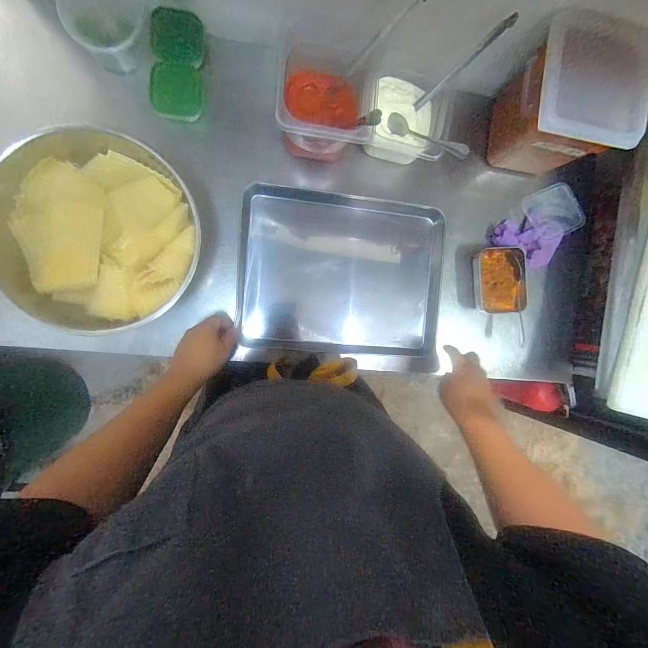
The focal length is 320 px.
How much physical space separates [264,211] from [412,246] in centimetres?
34.7

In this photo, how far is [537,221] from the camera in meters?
0.669

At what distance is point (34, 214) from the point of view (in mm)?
508

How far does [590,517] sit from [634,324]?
5.054 ft

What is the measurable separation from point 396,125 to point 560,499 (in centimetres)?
187.3

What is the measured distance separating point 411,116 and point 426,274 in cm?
29.9

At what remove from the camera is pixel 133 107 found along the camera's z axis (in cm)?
64.9

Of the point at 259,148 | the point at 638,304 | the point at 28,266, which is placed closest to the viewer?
the point at 28,266

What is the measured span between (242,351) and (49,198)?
39.5 centimetres

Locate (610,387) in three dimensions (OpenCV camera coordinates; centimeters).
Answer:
(54.6, 12.2, 60.8)

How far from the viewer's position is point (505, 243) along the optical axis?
0.670m

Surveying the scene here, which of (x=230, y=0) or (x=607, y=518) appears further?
(x=607, y=518)

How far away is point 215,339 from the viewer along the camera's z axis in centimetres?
53.1

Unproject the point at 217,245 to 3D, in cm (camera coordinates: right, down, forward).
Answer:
(-20.5, -15.2, 61.5)

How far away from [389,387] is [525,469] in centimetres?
89.7

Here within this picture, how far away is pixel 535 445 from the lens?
5.068 feet

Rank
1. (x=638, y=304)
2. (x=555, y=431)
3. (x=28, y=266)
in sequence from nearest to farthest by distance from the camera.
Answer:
(x=28, y=266), (x=638, y=304), (x=555, y=431)

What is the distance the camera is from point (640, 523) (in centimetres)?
163.3

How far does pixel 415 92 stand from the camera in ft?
1.969

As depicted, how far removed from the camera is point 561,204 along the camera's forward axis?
0.673 m

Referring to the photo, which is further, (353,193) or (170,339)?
(353,193)

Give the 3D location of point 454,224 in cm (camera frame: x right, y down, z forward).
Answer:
(27.7, -21.1, 67.7)

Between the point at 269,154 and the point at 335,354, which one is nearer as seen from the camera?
the point at 335,354
